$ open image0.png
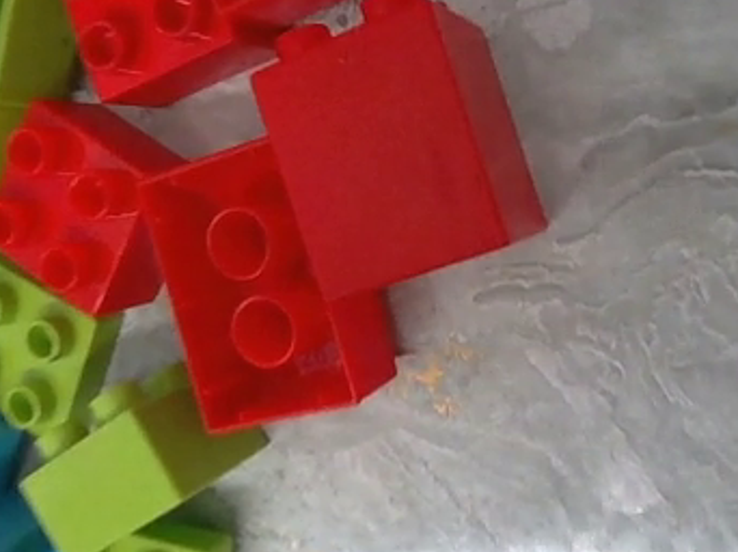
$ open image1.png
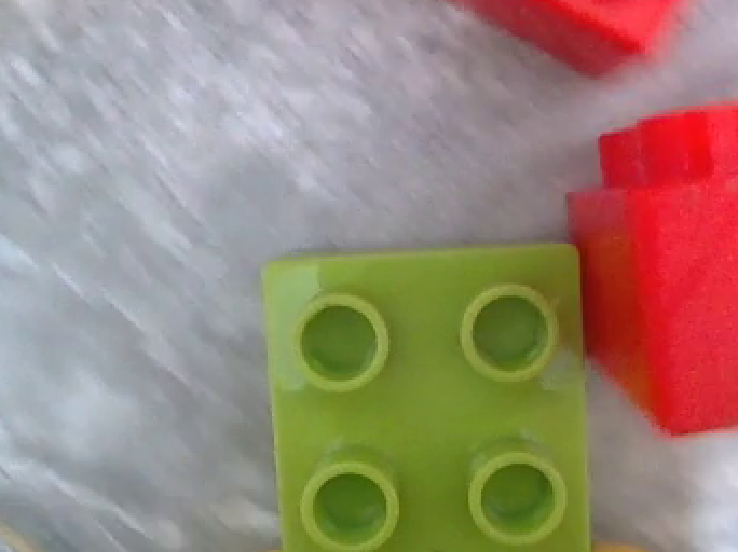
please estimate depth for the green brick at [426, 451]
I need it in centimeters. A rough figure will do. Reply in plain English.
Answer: Estimated at 8 centimeters.
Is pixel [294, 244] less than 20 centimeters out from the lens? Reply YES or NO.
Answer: YES.
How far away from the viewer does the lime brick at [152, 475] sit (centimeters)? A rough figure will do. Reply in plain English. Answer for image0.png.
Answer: 15 centimeters or so.
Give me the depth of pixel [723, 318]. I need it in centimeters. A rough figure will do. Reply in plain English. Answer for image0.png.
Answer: It's about 14 centimeters away.
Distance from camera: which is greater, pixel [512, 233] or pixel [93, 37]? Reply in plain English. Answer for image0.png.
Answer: pixel [93, 37]
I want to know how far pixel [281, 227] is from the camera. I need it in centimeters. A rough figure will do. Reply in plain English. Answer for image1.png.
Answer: About 9 centimeters from the camera.
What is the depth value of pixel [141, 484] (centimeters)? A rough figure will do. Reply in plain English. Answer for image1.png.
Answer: Approximately 10 centimeters.
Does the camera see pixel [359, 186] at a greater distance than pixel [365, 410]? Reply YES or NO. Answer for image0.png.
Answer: NO.
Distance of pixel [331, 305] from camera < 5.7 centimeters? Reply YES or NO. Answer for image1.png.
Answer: NO.
